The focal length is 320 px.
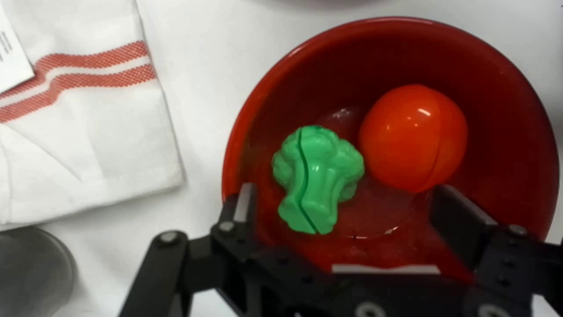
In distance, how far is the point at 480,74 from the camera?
15.2 cm

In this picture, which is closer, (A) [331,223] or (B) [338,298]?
(B) [338,298]

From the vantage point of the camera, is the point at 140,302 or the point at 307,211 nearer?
the point at 140,302

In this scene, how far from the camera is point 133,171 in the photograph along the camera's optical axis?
196mm

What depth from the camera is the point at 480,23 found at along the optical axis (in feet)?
0.650

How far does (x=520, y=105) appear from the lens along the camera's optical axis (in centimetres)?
14.8

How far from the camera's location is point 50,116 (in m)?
0.200

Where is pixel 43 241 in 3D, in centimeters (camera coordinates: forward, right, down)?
(22.1, -16.3, 5.7)

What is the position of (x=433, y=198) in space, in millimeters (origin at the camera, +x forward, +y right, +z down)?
(161, 76, 20)

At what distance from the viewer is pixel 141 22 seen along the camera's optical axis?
0.208 meters

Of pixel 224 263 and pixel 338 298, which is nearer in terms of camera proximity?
pixel 338 298

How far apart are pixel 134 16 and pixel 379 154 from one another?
0.173 m

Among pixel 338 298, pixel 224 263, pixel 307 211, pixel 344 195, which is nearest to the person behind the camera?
pixel 338 298

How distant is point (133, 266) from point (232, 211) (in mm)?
145

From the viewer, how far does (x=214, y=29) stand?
0.677 ft

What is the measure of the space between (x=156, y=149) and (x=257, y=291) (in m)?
0.138

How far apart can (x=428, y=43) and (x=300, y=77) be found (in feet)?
0.204

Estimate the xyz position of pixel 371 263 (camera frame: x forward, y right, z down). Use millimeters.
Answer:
(203, 57, 66)

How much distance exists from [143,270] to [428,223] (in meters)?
0.173

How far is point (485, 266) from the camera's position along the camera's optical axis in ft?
0.298

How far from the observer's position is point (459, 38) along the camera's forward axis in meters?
0.145

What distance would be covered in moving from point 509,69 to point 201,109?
0.559ft

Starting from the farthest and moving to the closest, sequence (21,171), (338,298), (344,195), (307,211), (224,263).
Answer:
1. (21,171)
2. (344,195)
3. (307,211)
4. (224,263)
5. (338,298)
